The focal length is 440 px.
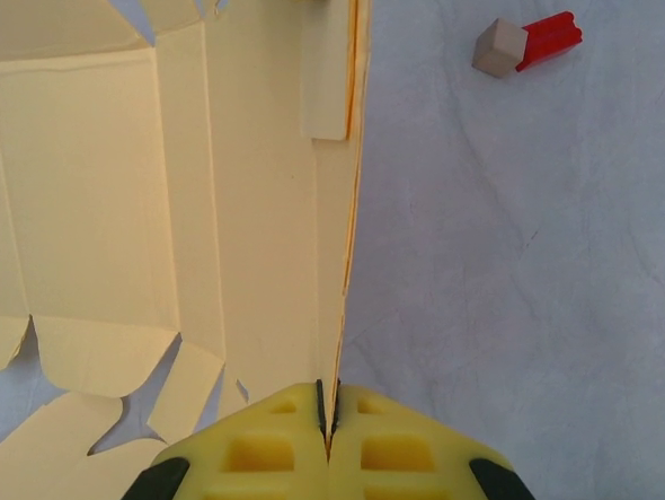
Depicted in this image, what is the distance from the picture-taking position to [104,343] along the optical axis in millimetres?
238

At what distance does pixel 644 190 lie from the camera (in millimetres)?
422

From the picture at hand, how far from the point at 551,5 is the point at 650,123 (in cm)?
15.1

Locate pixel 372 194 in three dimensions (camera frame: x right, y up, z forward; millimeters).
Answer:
(31, 43, 345)

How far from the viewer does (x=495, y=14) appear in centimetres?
40.1

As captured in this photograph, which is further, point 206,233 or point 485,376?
point 485,376

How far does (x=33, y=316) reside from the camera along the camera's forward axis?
0.247 metres

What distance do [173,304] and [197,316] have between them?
0.020 metres

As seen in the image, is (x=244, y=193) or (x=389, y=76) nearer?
(x=244, y=193)

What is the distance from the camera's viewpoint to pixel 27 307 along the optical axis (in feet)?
0.809

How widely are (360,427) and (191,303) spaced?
0.166 m

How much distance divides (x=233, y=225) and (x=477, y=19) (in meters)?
0.336

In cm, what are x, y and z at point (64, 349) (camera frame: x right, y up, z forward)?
(-14.9, -5.5, 24.1)

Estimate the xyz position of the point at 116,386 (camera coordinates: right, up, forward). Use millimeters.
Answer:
(-115, -73, 233)

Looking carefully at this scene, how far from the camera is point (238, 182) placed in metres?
0.173

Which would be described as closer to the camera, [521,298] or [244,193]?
[244,193]

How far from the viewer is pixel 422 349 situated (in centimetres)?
34.0

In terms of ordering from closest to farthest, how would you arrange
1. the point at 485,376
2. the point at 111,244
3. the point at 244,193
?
1. the point at 244,193
2. the point at 111,244
3. the point at 485,376

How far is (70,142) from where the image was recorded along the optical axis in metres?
0.220

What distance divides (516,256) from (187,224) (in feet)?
0.910

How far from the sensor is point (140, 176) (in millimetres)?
219

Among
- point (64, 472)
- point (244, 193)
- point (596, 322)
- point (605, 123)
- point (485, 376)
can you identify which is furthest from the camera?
point (605, 123)

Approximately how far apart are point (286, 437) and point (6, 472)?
278 mm
